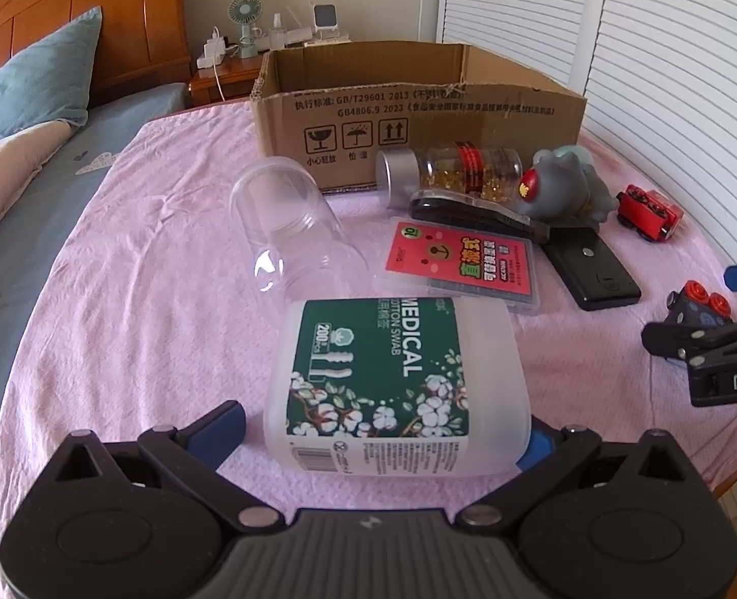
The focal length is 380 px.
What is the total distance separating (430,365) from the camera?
117mm

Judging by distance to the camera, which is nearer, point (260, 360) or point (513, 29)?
point (260, 360)

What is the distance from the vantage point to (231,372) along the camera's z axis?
16.2 centimetres

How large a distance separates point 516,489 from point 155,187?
33.2 cm

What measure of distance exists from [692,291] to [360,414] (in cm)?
20.4

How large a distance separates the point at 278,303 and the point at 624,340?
7.40 inches

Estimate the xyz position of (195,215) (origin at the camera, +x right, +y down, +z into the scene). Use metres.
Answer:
(-0.122, -0.061, 0.245)

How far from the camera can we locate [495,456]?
0.343ft

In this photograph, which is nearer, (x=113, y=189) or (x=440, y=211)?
(x=440, y=211)

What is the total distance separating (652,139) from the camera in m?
0.44

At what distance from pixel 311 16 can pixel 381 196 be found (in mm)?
1152

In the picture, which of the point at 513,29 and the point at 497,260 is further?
the point at 513,29

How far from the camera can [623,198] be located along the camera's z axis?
24.5 centimetres

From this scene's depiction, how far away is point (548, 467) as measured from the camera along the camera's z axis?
71mm

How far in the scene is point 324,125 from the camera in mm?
219

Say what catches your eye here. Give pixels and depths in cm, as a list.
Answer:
- box (415, 111): 22.4 cm
- swab tub (398, 386): 11.2 cm

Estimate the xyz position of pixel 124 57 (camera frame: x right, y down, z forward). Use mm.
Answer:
(-699, -704, 752)

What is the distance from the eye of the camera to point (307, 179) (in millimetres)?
204
